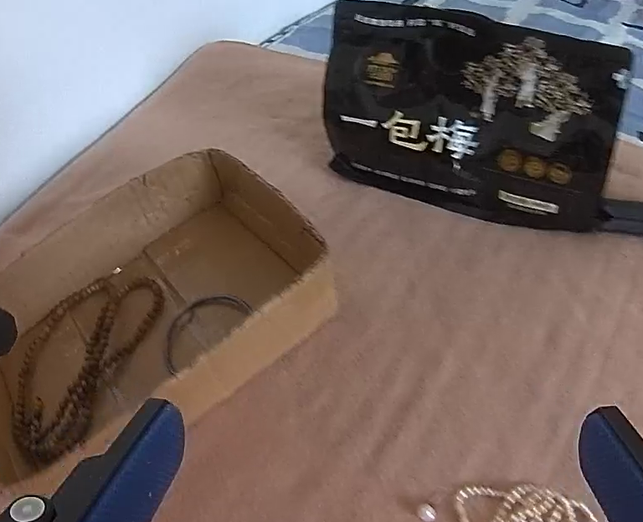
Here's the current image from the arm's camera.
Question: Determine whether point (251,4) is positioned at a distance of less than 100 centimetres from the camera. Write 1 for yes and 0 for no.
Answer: 1

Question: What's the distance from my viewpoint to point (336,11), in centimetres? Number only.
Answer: 38.1

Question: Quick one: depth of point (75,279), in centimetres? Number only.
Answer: 38.7

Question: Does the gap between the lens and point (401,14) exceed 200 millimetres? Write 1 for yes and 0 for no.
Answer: 1

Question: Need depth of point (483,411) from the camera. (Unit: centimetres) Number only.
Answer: 29.6

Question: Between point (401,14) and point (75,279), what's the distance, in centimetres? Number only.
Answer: 33.1

